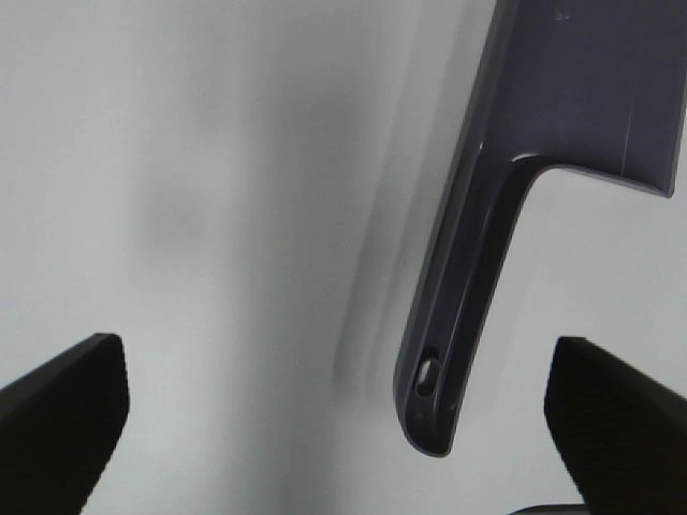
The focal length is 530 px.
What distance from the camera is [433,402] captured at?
0.892 ft

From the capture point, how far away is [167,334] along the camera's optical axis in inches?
9.96

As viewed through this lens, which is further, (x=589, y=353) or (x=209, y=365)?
(x=209, y=365)

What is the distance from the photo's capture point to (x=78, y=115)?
226 millimetres

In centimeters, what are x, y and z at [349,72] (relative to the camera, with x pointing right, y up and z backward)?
(0.4, 7.3, -24.1)

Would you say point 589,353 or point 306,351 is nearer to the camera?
point 589,353

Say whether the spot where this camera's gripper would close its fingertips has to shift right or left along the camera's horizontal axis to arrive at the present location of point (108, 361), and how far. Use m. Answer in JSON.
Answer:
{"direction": "left", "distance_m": 0.048}

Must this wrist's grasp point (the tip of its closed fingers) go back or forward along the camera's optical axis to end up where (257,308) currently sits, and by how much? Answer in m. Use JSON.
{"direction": "forward", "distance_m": 0.137}

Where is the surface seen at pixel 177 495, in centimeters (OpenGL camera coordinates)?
(-8.3, -13.3, -27.2)

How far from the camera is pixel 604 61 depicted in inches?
9.92

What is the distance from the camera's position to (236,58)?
232mm

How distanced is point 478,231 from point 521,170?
35mm

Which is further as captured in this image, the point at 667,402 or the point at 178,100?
the point at 178,100

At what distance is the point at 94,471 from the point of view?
106mm

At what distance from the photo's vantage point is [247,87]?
0.772 ft

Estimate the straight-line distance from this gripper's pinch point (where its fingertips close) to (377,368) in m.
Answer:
0.162

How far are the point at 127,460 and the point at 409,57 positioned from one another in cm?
23.7

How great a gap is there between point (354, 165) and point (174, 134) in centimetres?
8.2

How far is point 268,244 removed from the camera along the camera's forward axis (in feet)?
0.826

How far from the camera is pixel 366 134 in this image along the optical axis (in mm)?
248

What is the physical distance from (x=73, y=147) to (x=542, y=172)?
0.214 metres

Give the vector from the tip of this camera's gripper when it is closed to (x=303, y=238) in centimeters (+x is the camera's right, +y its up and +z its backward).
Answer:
(-1.8, 2.9, -13.3)

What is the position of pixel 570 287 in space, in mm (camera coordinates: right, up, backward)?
(122, -28, -285)

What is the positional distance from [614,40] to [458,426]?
211mm

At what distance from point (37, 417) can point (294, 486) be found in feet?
0.735
